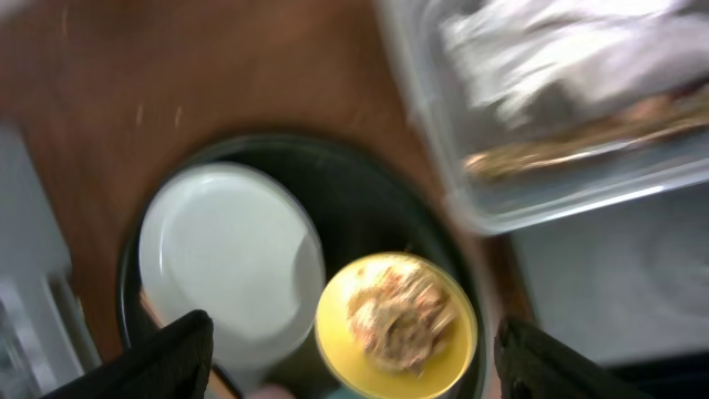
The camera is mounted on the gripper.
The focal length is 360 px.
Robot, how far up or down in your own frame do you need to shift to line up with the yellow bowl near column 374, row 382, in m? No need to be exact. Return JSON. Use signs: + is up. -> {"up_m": -0.20}
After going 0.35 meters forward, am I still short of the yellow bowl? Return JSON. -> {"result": false}
